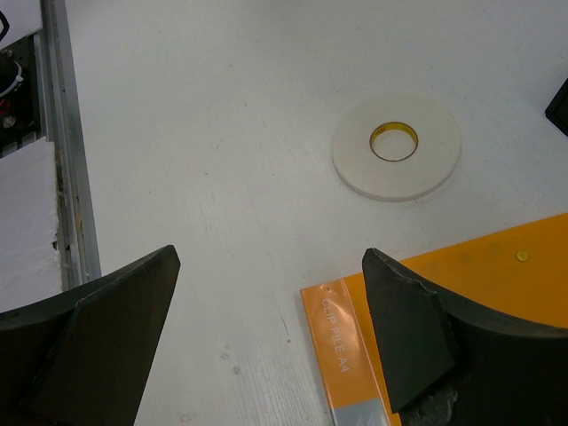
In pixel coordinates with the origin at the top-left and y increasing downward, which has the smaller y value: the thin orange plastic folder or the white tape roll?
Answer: The white tape roll
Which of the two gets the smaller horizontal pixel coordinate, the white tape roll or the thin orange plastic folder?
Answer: The white tape roll
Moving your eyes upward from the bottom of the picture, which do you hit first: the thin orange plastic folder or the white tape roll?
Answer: The thin orange plastic folder
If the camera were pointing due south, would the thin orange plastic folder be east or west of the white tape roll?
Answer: West
